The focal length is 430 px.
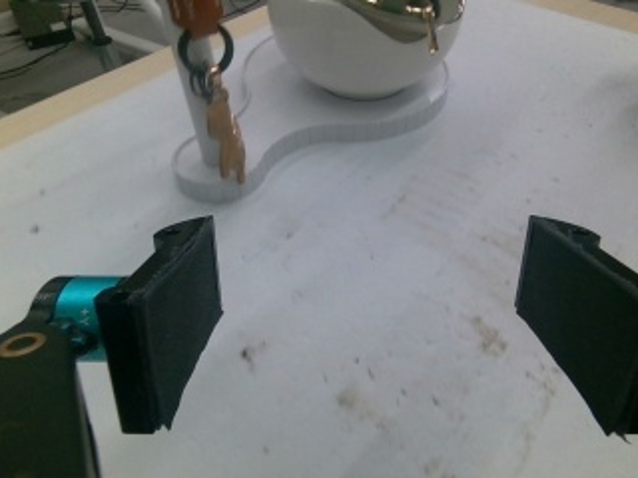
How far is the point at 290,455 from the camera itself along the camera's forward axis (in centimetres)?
17.4

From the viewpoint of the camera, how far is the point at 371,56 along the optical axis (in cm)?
26.8

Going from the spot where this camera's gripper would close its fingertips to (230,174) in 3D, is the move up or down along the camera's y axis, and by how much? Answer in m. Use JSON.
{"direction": "up", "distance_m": 0.046}

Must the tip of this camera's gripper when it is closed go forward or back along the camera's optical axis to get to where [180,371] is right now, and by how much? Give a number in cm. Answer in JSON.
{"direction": "back", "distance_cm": 3.1}

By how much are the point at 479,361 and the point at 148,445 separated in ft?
0.488

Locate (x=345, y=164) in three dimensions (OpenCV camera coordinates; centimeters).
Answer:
(1.8, -5.1, 29.3)

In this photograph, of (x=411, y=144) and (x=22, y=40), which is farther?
(x=22, y=40)

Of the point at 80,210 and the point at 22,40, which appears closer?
the point at 80,210

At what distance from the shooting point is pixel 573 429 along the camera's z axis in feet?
0.588

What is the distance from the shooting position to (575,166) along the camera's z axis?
0.294 m

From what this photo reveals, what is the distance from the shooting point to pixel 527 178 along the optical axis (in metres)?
0.285

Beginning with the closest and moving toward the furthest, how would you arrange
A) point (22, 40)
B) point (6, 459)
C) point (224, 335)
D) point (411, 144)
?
point (6, 459), point (224, 335), point (411, 144), point (22, 40)

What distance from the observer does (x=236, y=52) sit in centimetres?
39.2

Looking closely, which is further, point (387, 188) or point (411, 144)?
point (411, 144)

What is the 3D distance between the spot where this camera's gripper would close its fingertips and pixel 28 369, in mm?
76

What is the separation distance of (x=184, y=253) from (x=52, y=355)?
0.029m

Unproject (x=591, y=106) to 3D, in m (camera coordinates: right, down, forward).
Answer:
(0.223, -0.109, 0.346)

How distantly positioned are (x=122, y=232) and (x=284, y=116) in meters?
0.132

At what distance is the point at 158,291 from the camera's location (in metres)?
0.074

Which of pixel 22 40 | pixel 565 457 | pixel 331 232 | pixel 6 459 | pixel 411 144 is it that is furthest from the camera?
pixel 22 40

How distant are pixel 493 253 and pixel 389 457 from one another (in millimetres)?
126

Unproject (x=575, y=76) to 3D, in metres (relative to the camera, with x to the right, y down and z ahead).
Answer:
(0.229, -0.146, 0.378)

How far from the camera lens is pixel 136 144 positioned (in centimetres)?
30.9

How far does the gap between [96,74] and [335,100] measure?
1.589 metres

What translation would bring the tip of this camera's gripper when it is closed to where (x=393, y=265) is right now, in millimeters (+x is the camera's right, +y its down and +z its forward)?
(28, 7, 123)

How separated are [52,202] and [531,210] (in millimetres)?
297

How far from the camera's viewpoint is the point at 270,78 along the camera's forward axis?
1.126 feet
